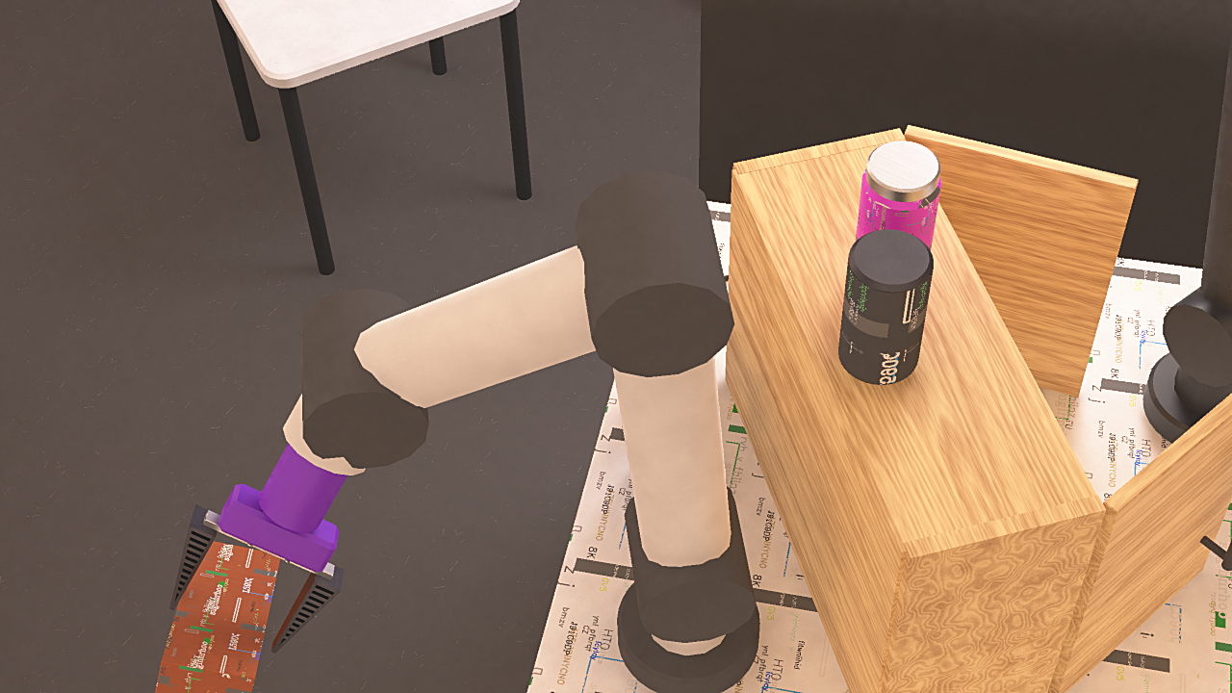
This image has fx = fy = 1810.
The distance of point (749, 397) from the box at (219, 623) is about 56 cm.
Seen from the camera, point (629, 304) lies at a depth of 122 cm.
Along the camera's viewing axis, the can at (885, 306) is 139 cm out.
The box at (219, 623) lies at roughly 152 cm from the camera.
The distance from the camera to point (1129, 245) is 232 cm.
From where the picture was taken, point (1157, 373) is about 181 cm away.
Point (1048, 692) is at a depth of 162 cm.
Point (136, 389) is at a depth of 298 cm.
